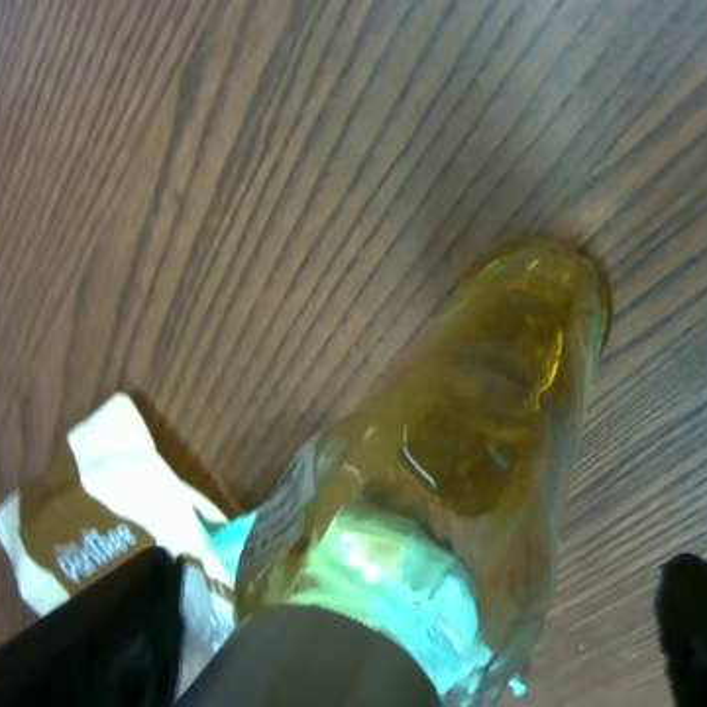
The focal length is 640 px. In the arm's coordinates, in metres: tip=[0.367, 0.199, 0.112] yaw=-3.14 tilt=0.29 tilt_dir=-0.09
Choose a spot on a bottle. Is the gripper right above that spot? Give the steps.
Bottle: at (401, 539)
Where the gripper would land: (549, 321)
Error right in the picture ≈ 0.000 m
Error up in the picture ≈ 0.020 m (measured parallel to the ground, though from here the point appears below the landing spot)
Picture right, in the arm's axes = (cos(yaw), sin(yaw)) = (cos(-3.14), sin(-3.14)) = (-1.000, -0.002)
Picture up, in the arm's axes = (-sin(yaw), cos(yaw)) = (0.002, -1.000)
Move = error right * picture right + error up * picture up = 0.000 * (-1.000, -0.002) + 0.020 * (0.002, -1.000) = (0.000, -0.020) m
Target = tip + move = (0.367, 0.199) + (0.000, -0.020) = (0.367, 0.179) m
Distance to move = sqrt(0.000^2 + (-0.020)^2) = 0.02000 m
Lined up (within 0.02 m)? 0.02000 >= 0.02, so no
